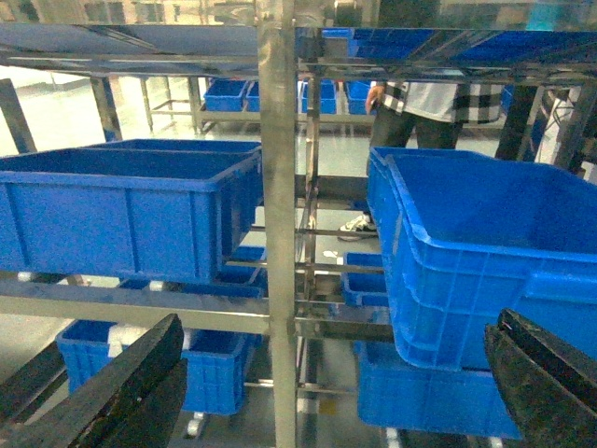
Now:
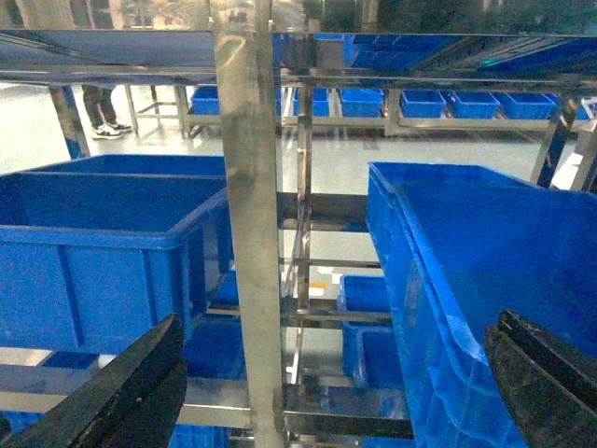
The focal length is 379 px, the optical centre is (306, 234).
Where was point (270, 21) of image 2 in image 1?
[293, 20]
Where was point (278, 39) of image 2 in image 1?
[298, 34]
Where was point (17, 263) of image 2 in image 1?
[92, 204]
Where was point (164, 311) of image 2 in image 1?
[203, 245]
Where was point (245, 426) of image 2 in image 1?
[265, 331]
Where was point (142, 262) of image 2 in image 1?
[188, 202]
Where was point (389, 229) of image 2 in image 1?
[383, 196]
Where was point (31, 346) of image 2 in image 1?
[100, 274]
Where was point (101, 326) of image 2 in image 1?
[153, 256]
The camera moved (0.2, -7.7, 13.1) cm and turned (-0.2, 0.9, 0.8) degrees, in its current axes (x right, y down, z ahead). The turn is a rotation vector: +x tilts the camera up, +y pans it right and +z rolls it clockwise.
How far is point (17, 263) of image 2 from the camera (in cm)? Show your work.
In image 1: (92, 204)
Lens distortion: small
Corrected for the turn = (92, 204) rotated by (0.2, -0.9, -0.8) degrees = (84, 205)
Shift in x = 84 - 17 = 67 px
Pixels from centre = 84 - 306 = -222 px
Depth = (focal length · move right - pixels from centre · move ahead) / shift = (379 · 0.2 - (-222) · 13.1) / 67 = (75.8 - (-2908.2)) / 67 = 2984 / 67 = 44.5 cm
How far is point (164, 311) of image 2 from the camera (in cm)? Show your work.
In image 1: (203, 245)
Lens distortion: small
Corrected for the turn = (203, 245) rotated by (0.2, -0.9, -0.8) degrees = (197, 245)
Shift in y = 245 - 311 = -66 px
Pixels from centre = 245 - 234 = 11 px
Depth = (focal length · move down - pixels from centre · move ahead) / shift = (379 · (-7.7) - 11 · 13.1) / (-66) = (-2918.3 - 144.1) / (-66) = -3062.4 / (-66) = 46.4 cm
